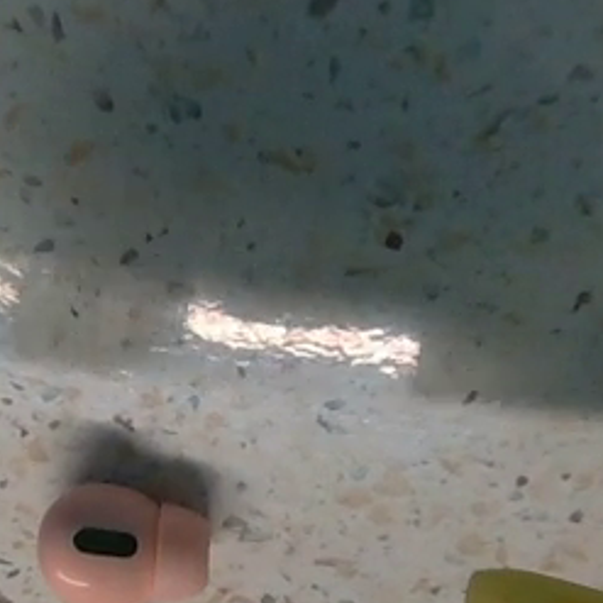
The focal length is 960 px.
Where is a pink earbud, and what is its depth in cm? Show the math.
Position in the image: (120, 548)
Endpoints: (41, 520), (154, 602)
Span in pixels = √((154 - 41)² + (602 - 520)²) = 140 px
Real span ≈ 1.7 cm
Distance from the camera = focal length · real span / span in pixels = 960 · 1.7 / 140 = 11.7 cm
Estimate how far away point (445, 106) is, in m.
0.099
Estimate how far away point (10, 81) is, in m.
0.105
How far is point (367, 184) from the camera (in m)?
0.104
